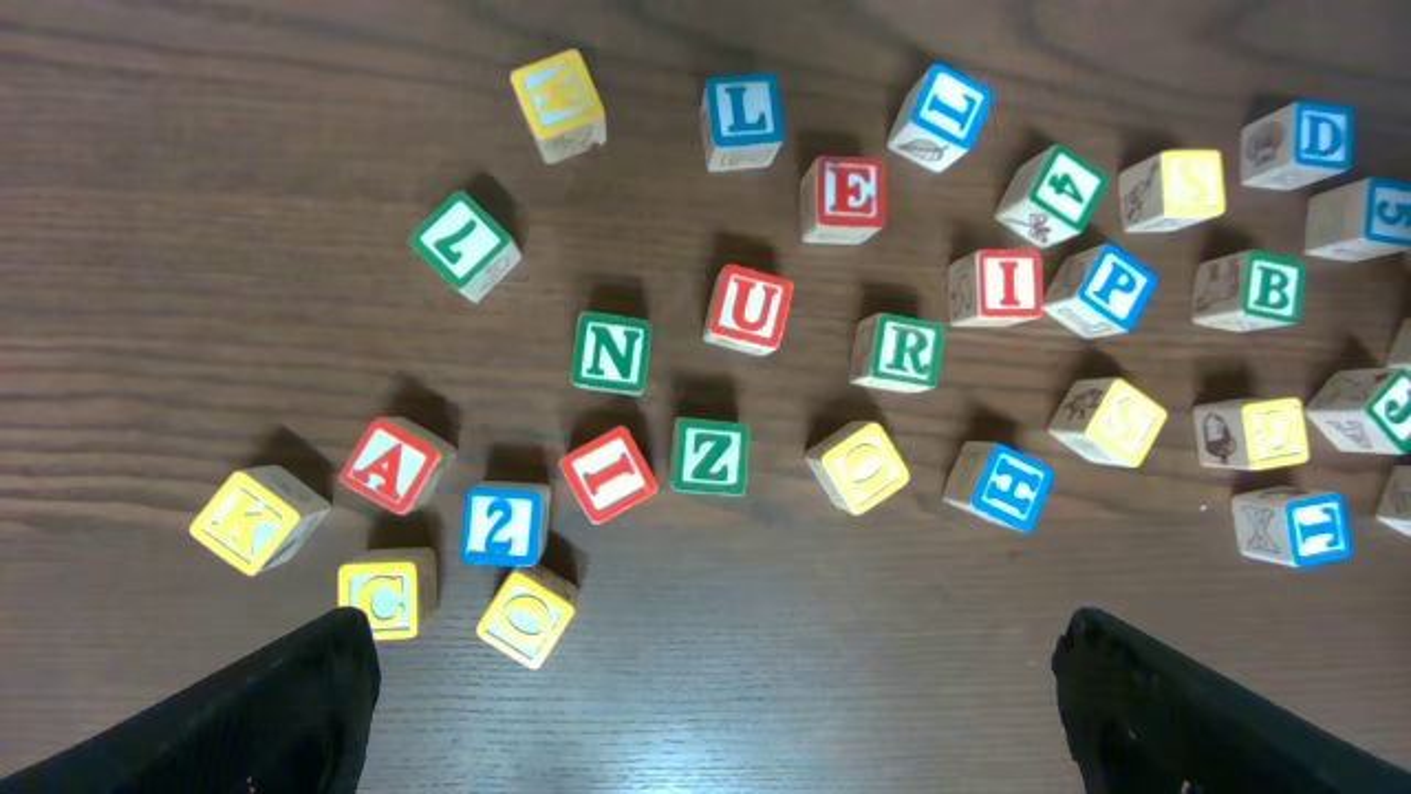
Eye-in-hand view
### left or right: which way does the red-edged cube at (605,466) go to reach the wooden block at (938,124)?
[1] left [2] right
[2] right

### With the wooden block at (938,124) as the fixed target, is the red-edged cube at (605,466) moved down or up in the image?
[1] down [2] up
[2] up

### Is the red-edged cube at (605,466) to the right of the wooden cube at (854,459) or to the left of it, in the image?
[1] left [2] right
[1] left

